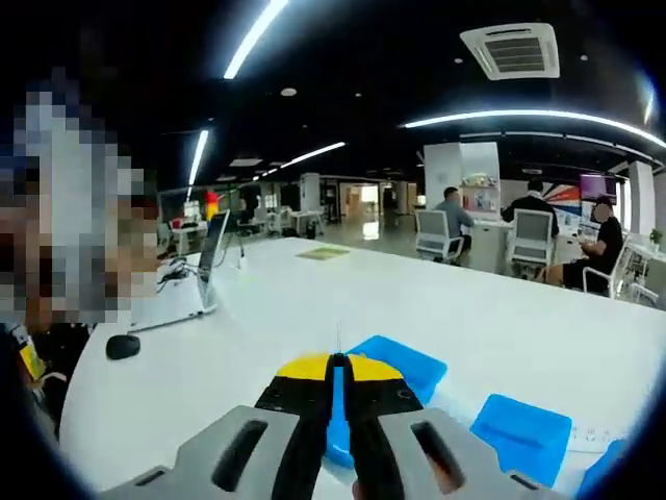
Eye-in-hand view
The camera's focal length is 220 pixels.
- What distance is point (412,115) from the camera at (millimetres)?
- 2924 millimetres
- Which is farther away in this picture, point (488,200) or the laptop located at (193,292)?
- point (488,200)
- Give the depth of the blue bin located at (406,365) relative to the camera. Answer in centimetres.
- 26.0 centimetres
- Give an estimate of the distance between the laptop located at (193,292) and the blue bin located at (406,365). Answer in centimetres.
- 63.0 centimetres
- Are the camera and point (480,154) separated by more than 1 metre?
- yes
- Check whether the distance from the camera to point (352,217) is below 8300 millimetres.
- yes
